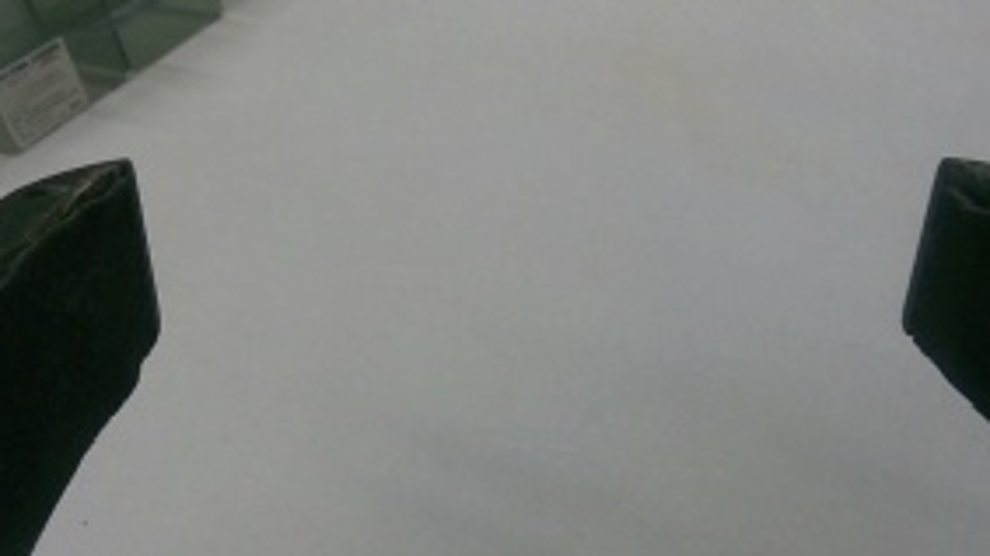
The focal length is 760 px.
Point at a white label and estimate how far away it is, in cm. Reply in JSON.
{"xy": [36, 89], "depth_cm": 28.3}
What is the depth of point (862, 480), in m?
0.153
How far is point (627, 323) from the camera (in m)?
0.192
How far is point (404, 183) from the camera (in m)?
0.248
